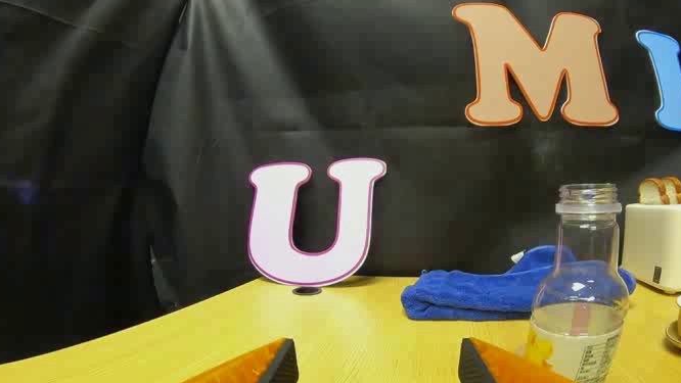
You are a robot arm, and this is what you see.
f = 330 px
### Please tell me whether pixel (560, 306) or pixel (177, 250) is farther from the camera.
Looks like pixel (177, 250).

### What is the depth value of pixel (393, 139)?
Maybe 629 mm.

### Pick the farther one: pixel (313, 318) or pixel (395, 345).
The farther one is pixel (313, 318).

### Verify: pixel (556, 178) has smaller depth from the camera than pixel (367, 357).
nope

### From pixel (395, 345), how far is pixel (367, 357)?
Estimated: 43 mm.

